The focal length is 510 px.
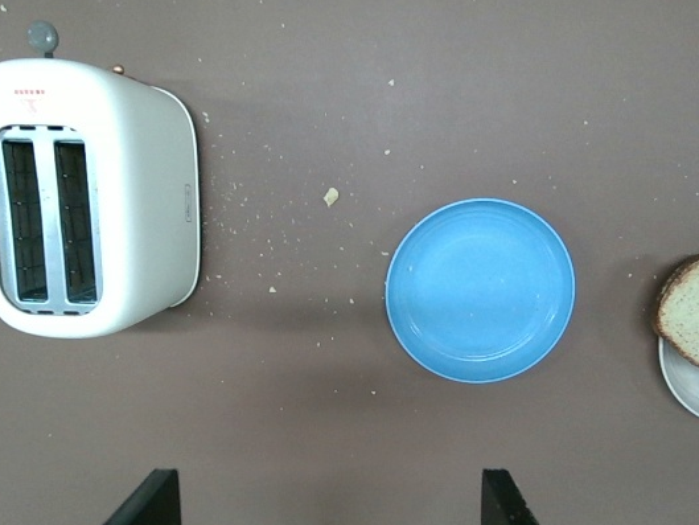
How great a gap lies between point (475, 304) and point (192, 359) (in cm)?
32.9

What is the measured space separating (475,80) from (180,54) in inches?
12.11

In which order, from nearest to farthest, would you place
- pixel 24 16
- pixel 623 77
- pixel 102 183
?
pixel 102 183, pixel 623 77, pixel 24 16

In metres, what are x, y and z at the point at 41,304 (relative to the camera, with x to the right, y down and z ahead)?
(-0.253, 0.035, 0.424)

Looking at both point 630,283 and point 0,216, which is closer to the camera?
point 0,216

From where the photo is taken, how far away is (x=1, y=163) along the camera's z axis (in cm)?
41.6

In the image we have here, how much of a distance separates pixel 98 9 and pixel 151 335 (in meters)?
0.351

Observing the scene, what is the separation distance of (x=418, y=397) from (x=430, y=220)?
0.204 m

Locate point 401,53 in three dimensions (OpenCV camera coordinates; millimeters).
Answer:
(53, -213, 532)

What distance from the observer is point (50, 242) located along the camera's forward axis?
1.375ft

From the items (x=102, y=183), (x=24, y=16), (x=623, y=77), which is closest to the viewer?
(x=102, y=183)

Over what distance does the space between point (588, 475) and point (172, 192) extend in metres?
0.556

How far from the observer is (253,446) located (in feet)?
1.986

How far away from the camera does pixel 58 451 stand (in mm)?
625

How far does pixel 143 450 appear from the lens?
616mm

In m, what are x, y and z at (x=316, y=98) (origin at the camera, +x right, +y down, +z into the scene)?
(-0.034, -0.171, 0.544)

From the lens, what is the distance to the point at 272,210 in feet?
1.849

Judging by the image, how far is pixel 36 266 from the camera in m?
0.440

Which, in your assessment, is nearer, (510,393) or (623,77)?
(623,77)

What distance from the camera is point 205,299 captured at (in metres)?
0.583

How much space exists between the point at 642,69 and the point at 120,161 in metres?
0.503

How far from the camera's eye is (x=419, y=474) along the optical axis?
1.951 ft

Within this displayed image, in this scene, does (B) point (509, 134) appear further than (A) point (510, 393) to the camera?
No
